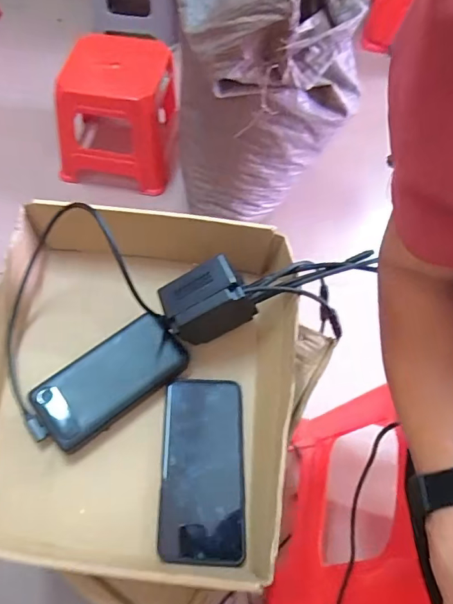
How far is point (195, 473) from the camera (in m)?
0.42
